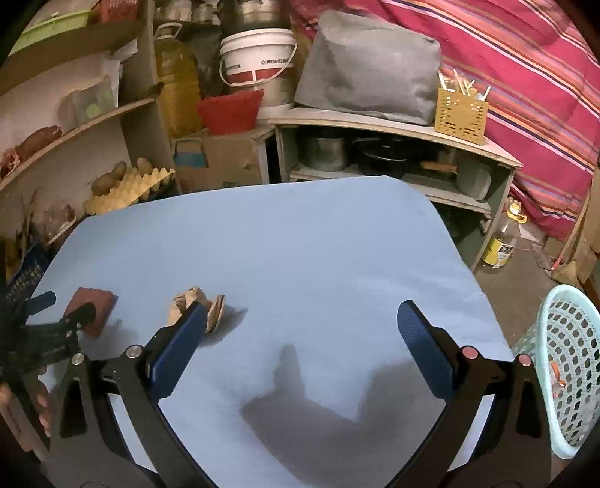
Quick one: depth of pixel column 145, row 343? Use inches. That's 6.8 in.
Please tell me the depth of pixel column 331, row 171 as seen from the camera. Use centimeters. I'd say 76.7 cm.
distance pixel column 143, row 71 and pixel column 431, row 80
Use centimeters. The distance is about 87.2 cm.
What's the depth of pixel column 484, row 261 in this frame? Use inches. 31.6 in or so.
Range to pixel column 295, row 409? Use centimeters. Somewhere near 13.6 cm.
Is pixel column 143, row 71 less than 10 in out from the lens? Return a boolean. False
